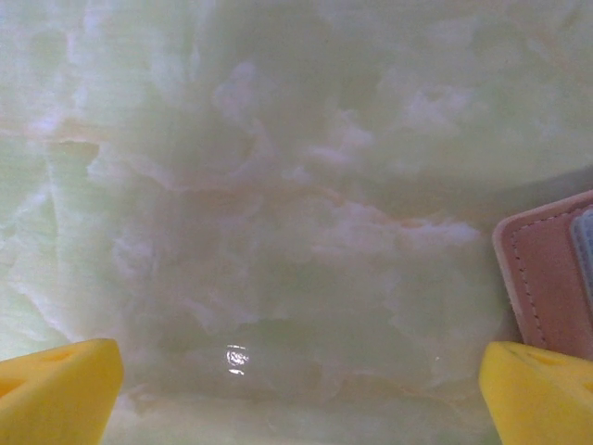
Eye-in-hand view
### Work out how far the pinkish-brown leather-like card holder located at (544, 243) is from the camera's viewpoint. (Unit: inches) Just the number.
3.4

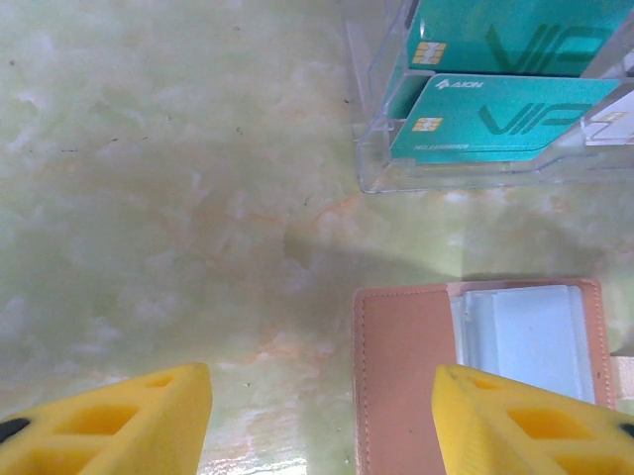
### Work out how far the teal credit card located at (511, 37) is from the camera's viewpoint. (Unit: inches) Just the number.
5.6

